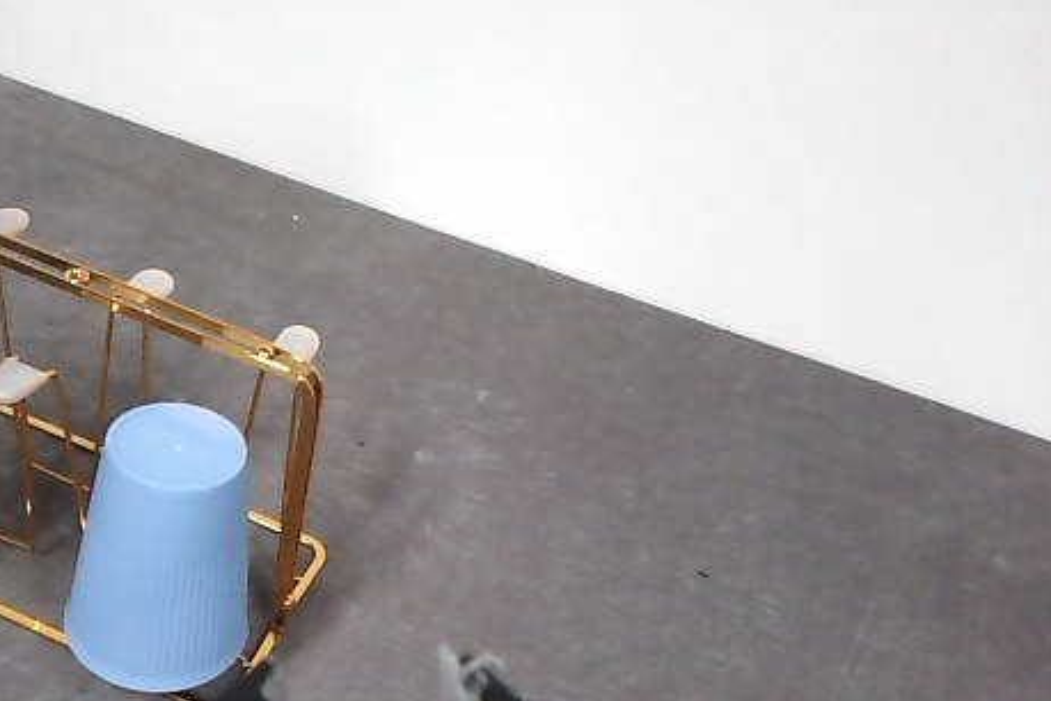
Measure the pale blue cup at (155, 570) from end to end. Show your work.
Actual size ≈ 12.2 cm
Edges: (155, 404), (155, 690)
Size in pixels = 690 - 404 = 286 px
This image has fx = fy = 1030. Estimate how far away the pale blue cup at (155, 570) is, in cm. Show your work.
Depth = focal length × actual size / size in pixels = 1030 × 12.2 / 286 = 43.9 cm
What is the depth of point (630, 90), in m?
0.735
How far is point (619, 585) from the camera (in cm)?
59.8
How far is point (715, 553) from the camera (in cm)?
63.1
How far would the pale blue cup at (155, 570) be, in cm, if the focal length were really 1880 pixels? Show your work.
Depth = focal length × actual size / size in pixels = 1880 × 12.2 / 286 = 80.2 cm
